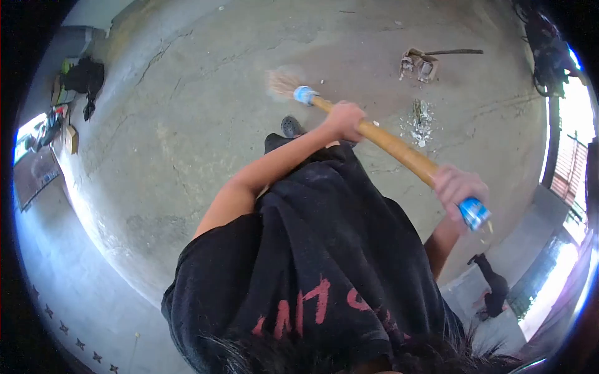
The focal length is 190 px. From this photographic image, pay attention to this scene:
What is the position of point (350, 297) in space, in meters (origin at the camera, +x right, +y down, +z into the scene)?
(0.033, 0.088, 0.129)

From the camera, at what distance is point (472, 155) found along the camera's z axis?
4.306 feet

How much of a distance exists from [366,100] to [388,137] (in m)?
0.974

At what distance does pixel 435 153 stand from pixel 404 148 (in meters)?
1.373

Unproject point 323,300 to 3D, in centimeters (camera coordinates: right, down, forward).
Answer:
(1.2, 8.6, 12.4)

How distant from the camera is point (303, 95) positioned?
1.982ft

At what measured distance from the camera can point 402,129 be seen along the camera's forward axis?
1.219 meters

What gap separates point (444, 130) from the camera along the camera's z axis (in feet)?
3.990

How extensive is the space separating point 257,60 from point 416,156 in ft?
3.653

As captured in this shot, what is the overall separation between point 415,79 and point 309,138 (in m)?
1.227

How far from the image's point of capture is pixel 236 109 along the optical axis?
108.9 centimetres

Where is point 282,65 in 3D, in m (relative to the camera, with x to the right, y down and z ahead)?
(-0.155, -0.722, 0.981)

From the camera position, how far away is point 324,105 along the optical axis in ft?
1.721

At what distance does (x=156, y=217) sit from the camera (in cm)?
124.2

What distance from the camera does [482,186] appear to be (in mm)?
164

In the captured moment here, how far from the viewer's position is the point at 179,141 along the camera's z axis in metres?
1.102
